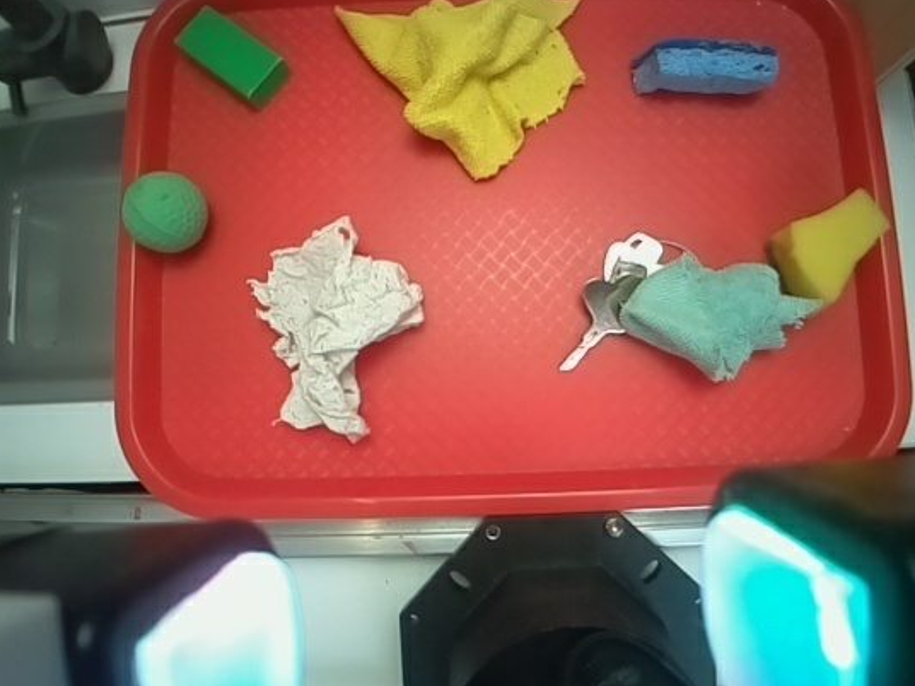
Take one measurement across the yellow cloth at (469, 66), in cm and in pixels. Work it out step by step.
Actual span ≈ 8.8 cm
Edges: (458, 6), (491, 175)
Apparent span = √((491 - 458)² + (175 - 6)²) = 172 px
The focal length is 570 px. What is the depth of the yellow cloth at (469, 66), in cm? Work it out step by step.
Depth = focal length · actual span / apparent span = 570 · 8.8 / 172 = 29.2 cm
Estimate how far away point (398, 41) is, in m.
0.300
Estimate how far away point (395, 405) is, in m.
0.294
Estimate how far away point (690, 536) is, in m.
0.293
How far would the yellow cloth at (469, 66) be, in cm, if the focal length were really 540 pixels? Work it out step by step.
Depth = focal length · actual span / apparent span = 540 · 8.8 / 172 = 27.6 cm
